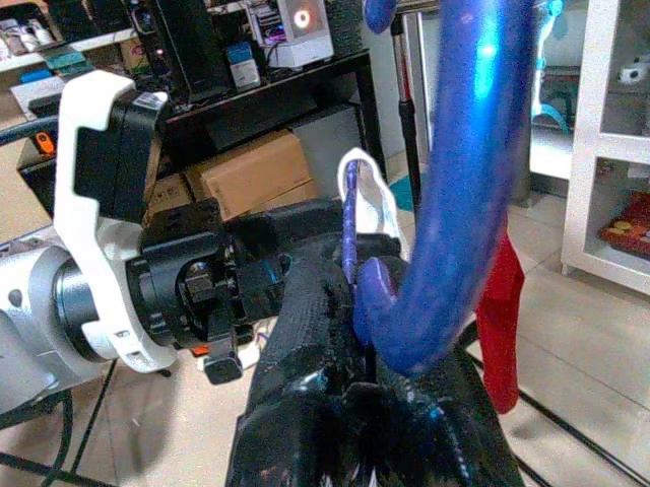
Roughly how far is the surface at (638, 292) from the surface at (65, 363) in the actual scene (mm)?
Answer: 1214 millimetres
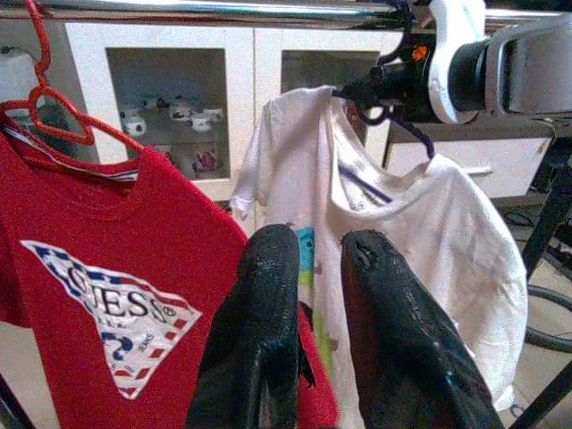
Roughly how far is the surface at (17, 261) from the surface at (192, 171) in the actual scene (mm)?
Answer: 593 millimetres
